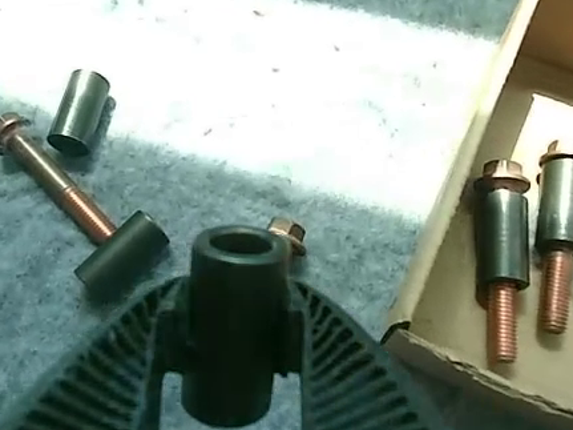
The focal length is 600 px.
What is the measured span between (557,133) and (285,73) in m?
0.12

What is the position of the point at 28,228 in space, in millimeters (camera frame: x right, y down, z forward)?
(-106, 5, 244)

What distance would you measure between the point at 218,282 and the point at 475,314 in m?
0.15

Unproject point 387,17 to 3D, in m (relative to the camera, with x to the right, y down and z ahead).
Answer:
(0.048, -0.094, 0.283)

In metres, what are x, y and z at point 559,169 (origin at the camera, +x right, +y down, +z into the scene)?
(0.104, -0.017, 0.232)

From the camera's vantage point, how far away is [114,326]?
0.346 ft

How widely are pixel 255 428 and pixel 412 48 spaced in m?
0.18

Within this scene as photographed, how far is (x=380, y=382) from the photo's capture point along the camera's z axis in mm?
96

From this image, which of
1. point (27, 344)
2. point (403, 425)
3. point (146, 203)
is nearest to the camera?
point (403, 425)

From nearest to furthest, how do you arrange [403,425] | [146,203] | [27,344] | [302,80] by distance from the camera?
[403,425], [27,344], [146,203], [302,80]

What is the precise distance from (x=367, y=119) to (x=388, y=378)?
18.0 cm

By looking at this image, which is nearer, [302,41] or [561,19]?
[561,19]

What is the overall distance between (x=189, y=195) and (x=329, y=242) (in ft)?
0.20

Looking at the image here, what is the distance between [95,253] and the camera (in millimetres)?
228

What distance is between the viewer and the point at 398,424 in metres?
0.09

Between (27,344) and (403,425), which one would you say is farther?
(27,344)

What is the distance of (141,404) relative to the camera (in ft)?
0.29

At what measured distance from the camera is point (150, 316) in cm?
11.1

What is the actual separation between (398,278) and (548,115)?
9.9 centimetres

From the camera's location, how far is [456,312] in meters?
0.23

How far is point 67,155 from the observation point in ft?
0.84

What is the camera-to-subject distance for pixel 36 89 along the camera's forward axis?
0.27 meters

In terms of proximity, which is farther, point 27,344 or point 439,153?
point 439,153
